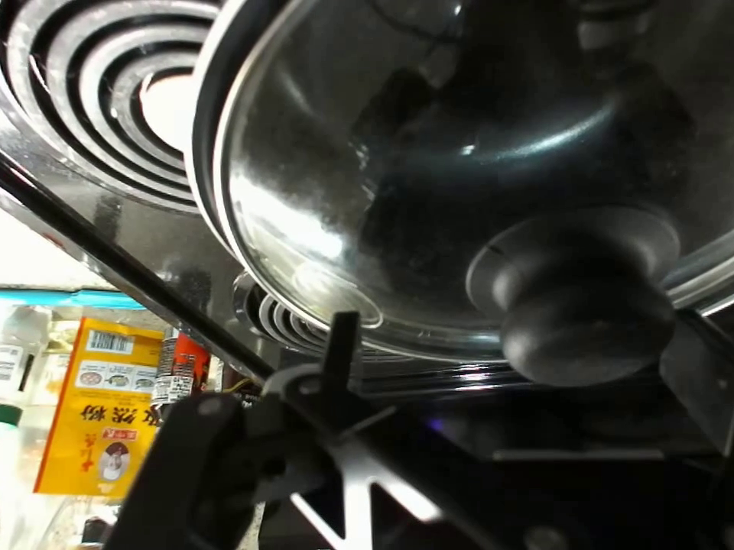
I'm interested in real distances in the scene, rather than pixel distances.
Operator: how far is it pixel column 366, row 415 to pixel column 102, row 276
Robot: 34.1cm
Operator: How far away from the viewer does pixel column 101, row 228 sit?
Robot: 35.8cm
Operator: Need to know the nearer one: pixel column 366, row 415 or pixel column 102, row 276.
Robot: Pixel column 366, row 415
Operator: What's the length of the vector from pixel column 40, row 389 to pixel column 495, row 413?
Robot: 44.8cm
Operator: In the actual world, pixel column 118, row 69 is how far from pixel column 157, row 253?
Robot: 17.3cm
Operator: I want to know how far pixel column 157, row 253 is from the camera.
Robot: 38.6cm
